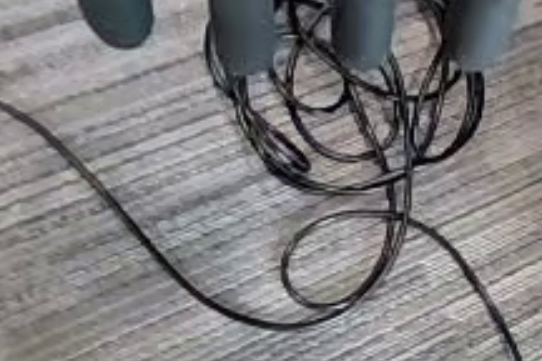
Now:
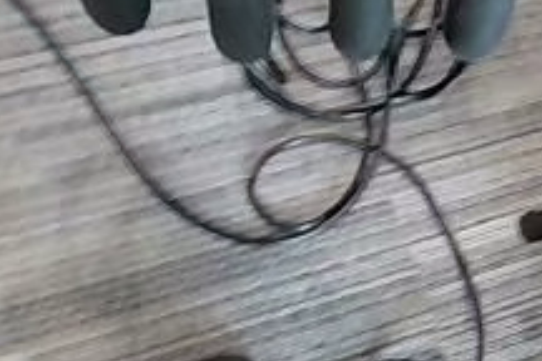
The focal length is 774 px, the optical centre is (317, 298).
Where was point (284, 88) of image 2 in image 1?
[306, 170]
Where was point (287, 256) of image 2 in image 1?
[328, 337]
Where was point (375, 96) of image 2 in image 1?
[394, 166]
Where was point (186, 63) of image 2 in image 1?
[208, 159]
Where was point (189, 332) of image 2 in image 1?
out of view
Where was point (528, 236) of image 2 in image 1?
out of view
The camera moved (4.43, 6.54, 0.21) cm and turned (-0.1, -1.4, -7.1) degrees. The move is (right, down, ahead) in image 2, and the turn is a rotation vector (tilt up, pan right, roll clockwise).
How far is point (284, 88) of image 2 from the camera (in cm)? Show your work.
Same point in image 1: (306, 170)
Lens distortion: small
Corrected for the turn = (306, 170) rotated by (0.1, 1.4, 7.1) degrees = (341, 169)
Parallax in y = 169 - 88 = 81 px
Pixels from centre = 169 - 298 = -129 px
Depth = (focal length × move down - pixels from centre × move ahead) / parallax = (774 × 6.54 - (-129) × 0.21) / 81 = (5061.96 - (-27.09)) / 81 = 5089.05 / 81 = 62.8 cm
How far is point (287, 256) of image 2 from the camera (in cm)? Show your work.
Same point in image 1: (328, 337)
Lens distortion: small
Corrected for the turn = (328, 337) rotated by (0.1, 1.4, 7.1) degrees = (342, 338)
Parallax in y = 338 - 256 = 82 px
Pixels from centre = 338 - 298 = 40 px
Depth = (focal length × move down - pixels from centre × move ahead) / parallax = (774 × 6.54 - 40 × 0.21) / 82 = (5061.96 - 8.4) / 82 = 5053.56 / 82 = 61.6 cm
